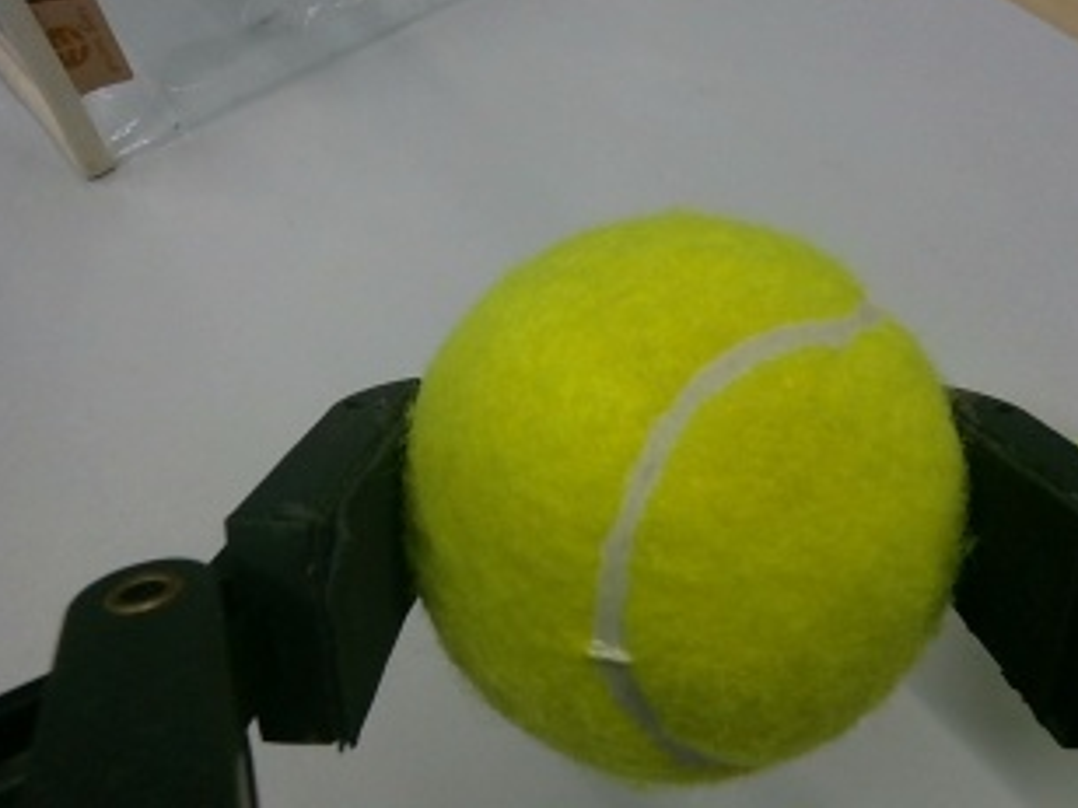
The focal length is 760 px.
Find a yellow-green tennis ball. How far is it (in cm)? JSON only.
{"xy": [691, 470], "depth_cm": 6.9}
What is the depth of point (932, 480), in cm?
7.7
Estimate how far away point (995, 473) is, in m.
0.082
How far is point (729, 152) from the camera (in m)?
0.277
